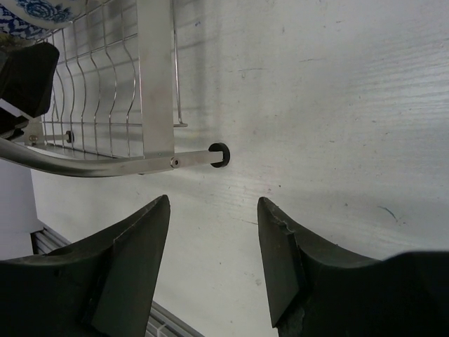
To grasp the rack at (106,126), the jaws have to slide left.
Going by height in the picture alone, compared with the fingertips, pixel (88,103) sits higher.
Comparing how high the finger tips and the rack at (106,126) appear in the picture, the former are lower.
